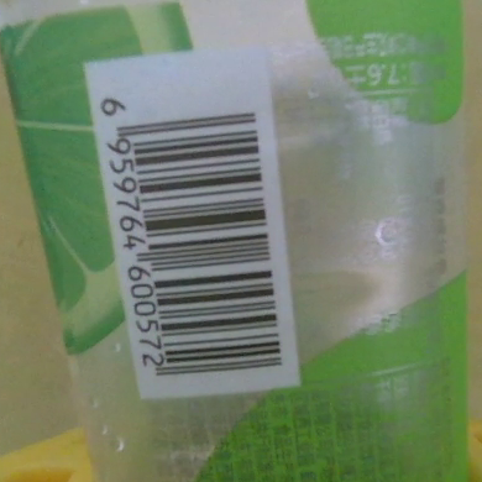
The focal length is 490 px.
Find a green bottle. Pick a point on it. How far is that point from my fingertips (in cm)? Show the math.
Where the fingertips would meet: at (294, 439), depth ≈ 9.3 cm
Green bottle: at (274, 268), depth ≈ 5.0 cm
Forward = object depth − fingertip depth = 5.0 − 9.3 = -4.3 cm
Right of the fingertips ≈ -0.2 cm
Down from the fingertips ≈ -3.4 cm
Straight-line distance = √(forward² + right² + down²) = √((-4.3)² + (-0.2)² + (-3.4)²) = 5.5 cm
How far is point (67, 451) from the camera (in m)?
0.073
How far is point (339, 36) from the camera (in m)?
0.047
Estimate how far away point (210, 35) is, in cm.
4.6
